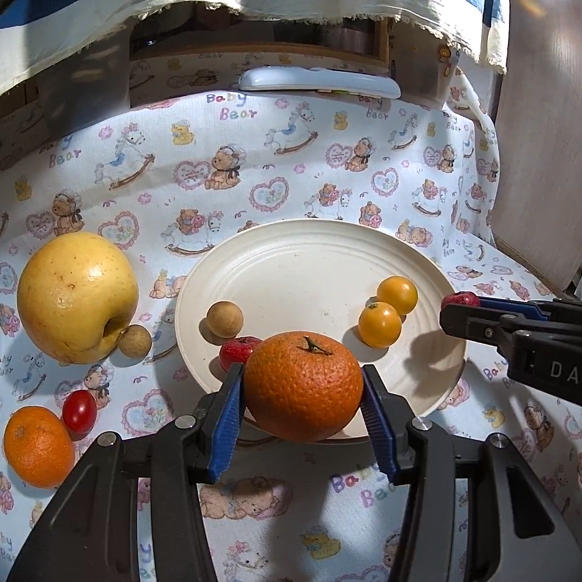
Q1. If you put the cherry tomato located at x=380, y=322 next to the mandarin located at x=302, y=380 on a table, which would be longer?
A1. The mandarin

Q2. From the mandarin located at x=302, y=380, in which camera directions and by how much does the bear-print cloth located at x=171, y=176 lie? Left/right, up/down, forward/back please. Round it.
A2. Left 4 in, up 5 in and forward 3 in

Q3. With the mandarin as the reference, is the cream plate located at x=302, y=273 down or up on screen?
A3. Up

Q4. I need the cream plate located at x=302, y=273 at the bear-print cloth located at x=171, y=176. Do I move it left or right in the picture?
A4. Left

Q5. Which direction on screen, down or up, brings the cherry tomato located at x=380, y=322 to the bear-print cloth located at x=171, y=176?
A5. Up

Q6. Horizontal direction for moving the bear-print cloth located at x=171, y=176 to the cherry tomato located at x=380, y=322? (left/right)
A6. Right

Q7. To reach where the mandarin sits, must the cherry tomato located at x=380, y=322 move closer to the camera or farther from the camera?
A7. Closer

